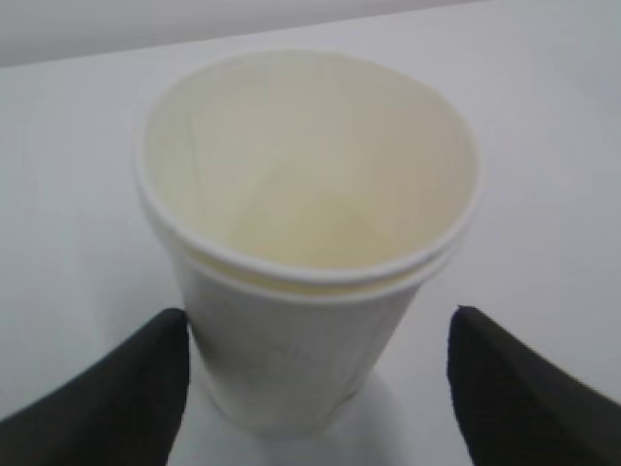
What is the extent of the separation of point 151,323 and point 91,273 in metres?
0.08

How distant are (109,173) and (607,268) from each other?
0.22 m

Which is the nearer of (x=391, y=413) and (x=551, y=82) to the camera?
(x=391, y=413)

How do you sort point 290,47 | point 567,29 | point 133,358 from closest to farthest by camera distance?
point 133,358 < point 290,47 < point 567,29

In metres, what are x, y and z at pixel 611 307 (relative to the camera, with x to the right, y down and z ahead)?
(0.121, 0.030, 0.195)

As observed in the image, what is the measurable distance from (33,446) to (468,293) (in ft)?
0.53

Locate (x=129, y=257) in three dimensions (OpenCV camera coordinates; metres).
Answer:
(-0.069, 0.009, 0.184)

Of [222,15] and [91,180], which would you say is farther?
[222,15]

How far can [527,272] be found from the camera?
0.20 meters

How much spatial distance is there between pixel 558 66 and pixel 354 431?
316 mm

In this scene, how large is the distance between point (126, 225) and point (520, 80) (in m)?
0.27

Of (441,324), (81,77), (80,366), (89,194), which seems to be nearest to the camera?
(80,366)

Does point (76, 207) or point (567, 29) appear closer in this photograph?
point (76, 207)

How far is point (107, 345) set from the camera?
0.16 meters

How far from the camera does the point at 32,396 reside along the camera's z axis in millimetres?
145

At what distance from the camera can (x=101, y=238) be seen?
7.45 inches

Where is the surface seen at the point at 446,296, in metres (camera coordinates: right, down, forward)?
(0.054, 0.025, 0.190)

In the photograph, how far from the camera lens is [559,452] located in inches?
2.81

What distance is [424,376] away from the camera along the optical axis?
6.49 inches

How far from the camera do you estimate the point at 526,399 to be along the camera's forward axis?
0.08 metres

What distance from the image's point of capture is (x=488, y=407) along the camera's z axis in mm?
98

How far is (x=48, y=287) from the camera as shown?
0.562 feet
